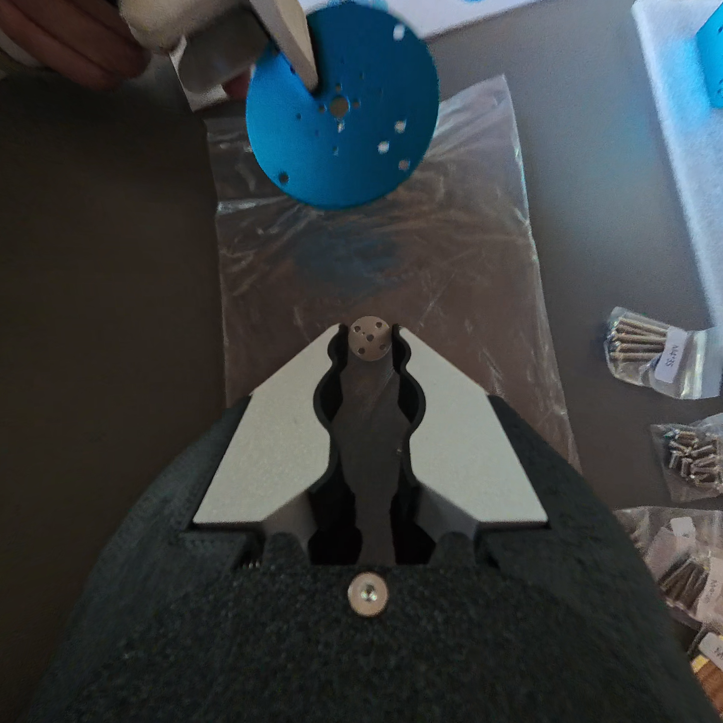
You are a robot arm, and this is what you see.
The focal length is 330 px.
Q1. I'm trying to tell which is farther from the camera, the small silver round hub near <369, 342> or the dark table near <85, 311>.
A1. the dark table

Q2. I'm trying to tell which is farther from the camera, point <214, 8> or point <661, 42>.
A2. point <661, 42>

Q3. I'm trying to tell which is farther from the camera, point <315, 560> or point <361, 104>.
A3. point <315, 560>

